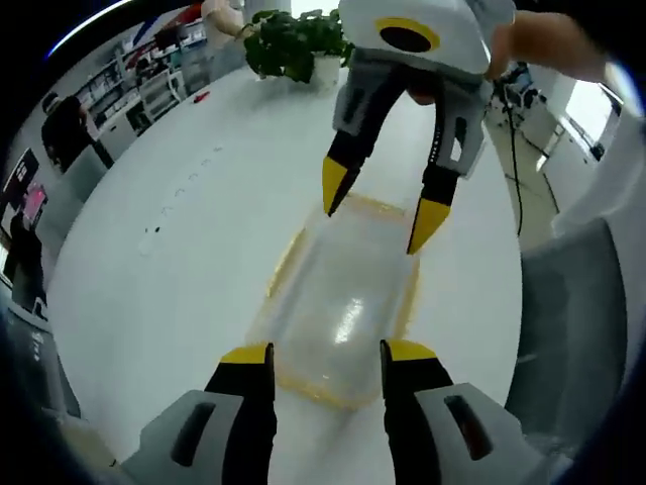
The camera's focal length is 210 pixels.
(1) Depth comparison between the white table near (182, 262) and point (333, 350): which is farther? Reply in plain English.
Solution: Of the white table near (182, 262) and point (333, 350), the one with the larger depth is the white table near (182, 262).
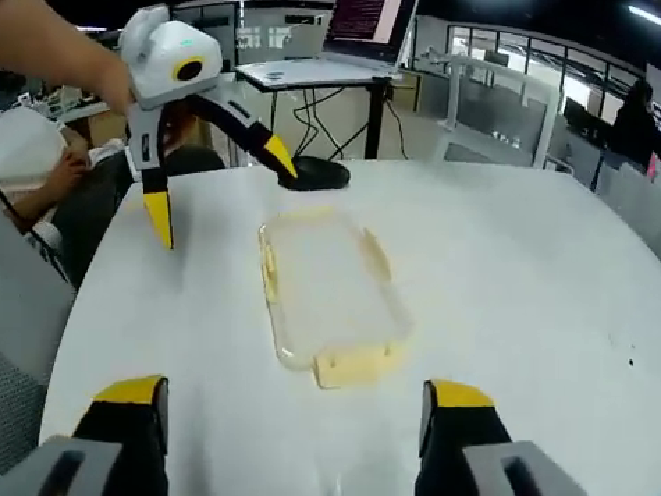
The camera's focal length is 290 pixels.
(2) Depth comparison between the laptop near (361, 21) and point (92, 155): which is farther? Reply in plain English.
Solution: Of the laptop near (361, 21) and point (92, 155), the one with the larger depth is point (92, 155).
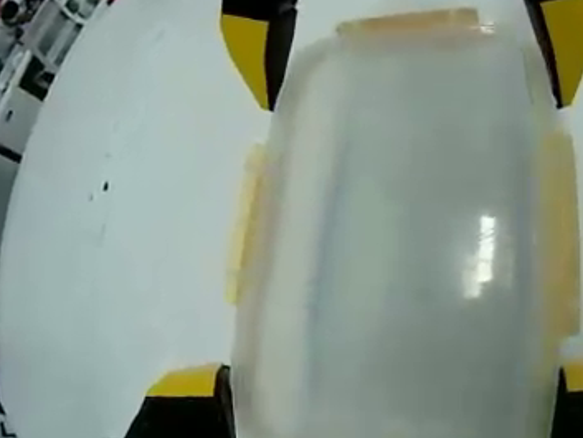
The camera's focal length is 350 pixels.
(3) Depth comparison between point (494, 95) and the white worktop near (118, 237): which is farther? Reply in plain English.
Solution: Of point (494, 95) and the white worktop near (118, 237), the one with the larger depth is the white worktop near (118, 237).
